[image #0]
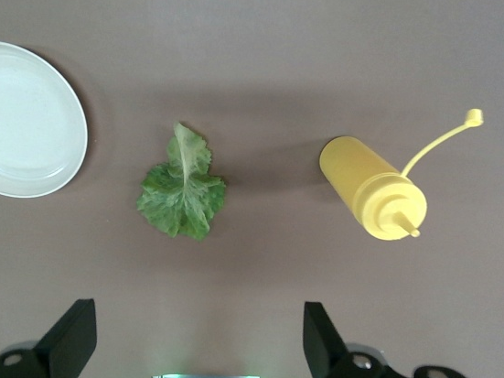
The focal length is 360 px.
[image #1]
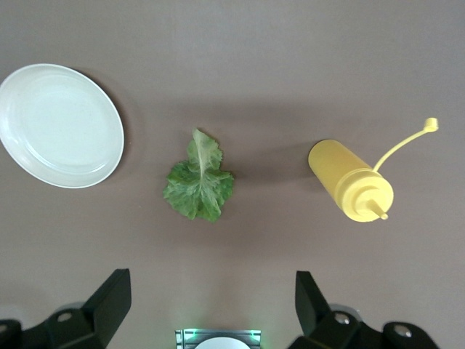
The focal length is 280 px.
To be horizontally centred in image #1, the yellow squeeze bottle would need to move left.
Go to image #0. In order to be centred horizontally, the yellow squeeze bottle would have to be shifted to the left.
